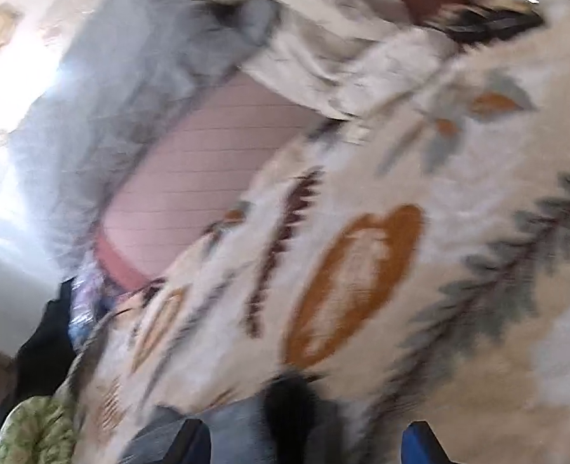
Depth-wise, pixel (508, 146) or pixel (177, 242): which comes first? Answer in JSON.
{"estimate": "pixel (508, 146)"}

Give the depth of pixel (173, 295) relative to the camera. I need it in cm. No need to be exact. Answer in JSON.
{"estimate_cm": 62}

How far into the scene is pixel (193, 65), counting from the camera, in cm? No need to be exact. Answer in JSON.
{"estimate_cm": 52}

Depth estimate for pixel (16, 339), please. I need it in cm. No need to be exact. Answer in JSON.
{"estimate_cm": 126}

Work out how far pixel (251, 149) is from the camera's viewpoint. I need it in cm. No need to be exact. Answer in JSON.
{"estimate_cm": 59}

